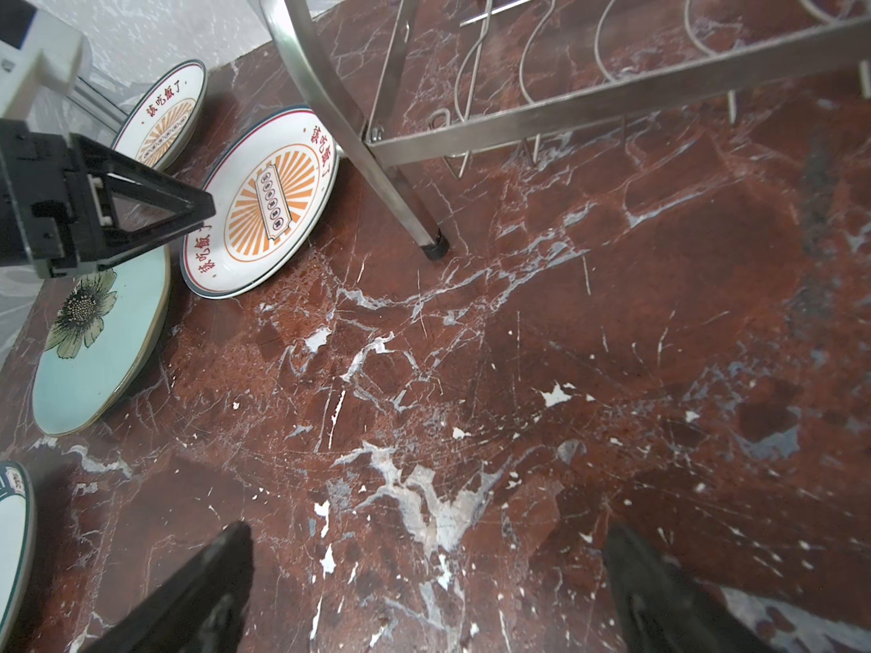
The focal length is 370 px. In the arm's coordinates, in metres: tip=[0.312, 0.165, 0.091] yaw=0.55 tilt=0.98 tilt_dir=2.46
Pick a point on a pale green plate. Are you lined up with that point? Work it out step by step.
Pale green plate: at (96, 339)
Spot straight below the gripper: (510, 527)
Gap right in the picture ≈ -0.408 m
Gap up in the picture ≈ 0.151 m
Picture right, in the arm's axes = (cos(yaw), sin(yaw)) = (cos(0.55), sin(0.55)) = (0.853, 0.523)
Picture up, in the arm's axes = (-sin(yaw), cos(yaw)) = (-0.523, 0.853)
Move = gap right · picture right + gap up · picture up = -0.408 · (0.853, 0.523) + 0.151 · (-0.523, 0.853) = (-0.427, -0.085) m
Goal = tip + move = (0.312, 0.165) + (-0.427, -0.085) = (-0.115, 0.080) m
Distance to move = √((-0.427)² + (-0.085)²) = 0.435 m
Lined up (within 0.02 m)? 0.435 ≥ 0.02, so no
